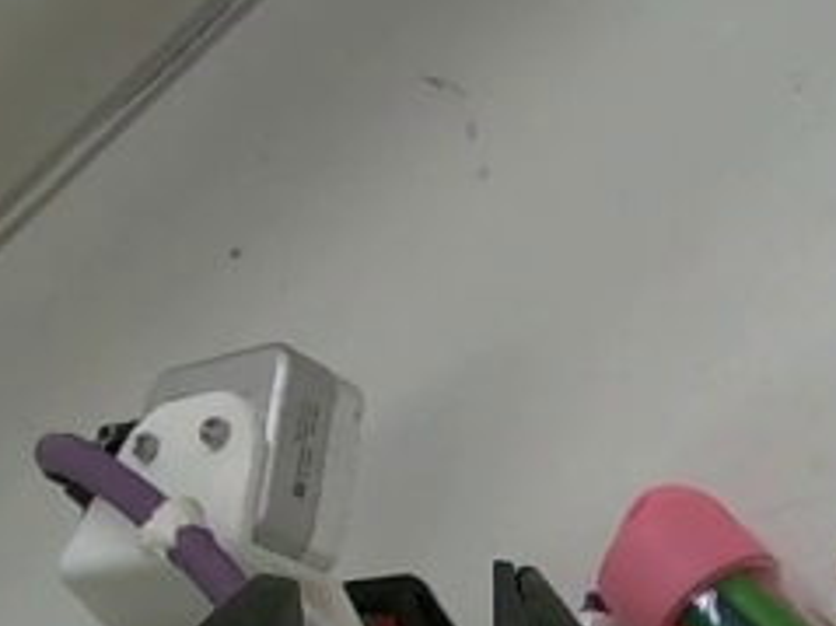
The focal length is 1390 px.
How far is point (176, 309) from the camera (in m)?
0.565
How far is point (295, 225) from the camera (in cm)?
54.3
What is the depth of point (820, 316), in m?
0.399
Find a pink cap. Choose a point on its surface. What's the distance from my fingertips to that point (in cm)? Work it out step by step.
Where the fingertips would meet: at (395, 601), depth ~ 14.9 cm
Pink cap: at (683, 543), depth ~ 35.6 cm
Forward = object depth - fingertip depth = 35.6 - 14.9 = 20.7 cm
Right of the fingertips ~ 6.7 cm
Down from the fingertips ~ 1.2 cm
Distance = sqrt(forward**2 + right**2 + down**2) = sqrt(20.7**2 + 6.7**2 + 1.2**2) = 21.8 cm
